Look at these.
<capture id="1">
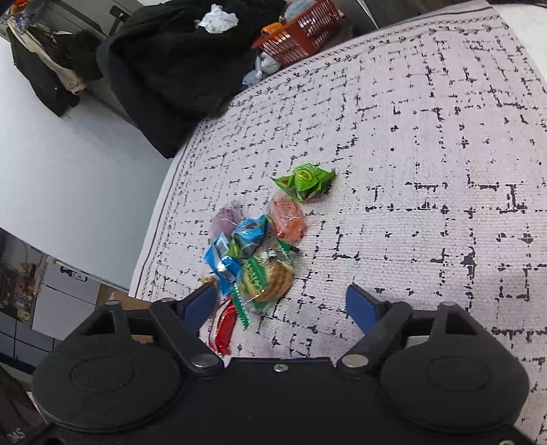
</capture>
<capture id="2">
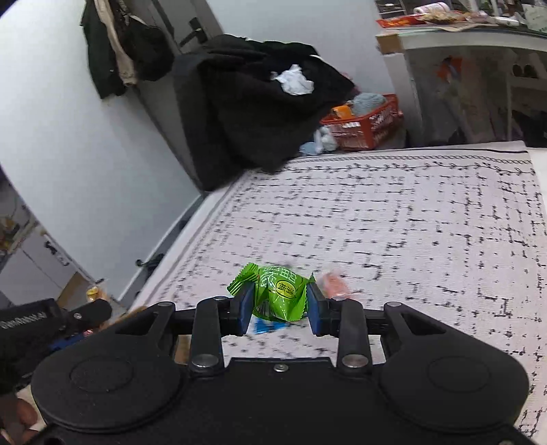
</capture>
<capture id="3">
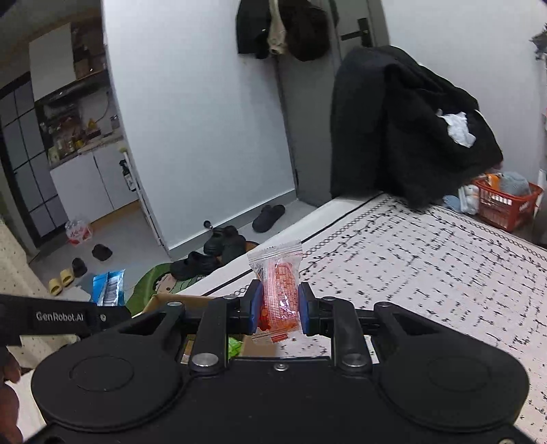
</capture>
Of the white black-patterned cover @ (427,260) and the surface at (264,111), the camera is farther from the surface at (264,111).
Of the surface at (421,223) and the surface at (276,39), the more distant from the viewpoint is the surface at (276,39).
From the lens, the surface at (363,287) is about 363mm away.
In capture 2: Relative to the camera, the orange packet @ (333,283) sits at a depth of 295mm.
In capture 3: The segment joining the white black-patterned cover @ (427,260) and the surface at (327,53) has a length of 1116mm.
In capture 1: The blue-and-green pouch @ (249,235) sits 248mm from the camera.
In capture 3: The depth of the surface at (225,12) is 1040mm.
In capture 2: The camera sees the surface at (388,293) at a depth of 266mm.
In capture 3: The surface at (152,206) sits 1220mm from the camera.
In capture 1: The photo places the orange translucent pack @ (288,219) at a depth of 235mm.
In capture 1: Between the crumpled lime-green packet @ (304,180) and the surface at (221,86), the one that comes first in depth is the crumpled lime-green packet @ (304,180).
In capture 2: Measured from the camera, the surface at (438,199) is 321mm away.
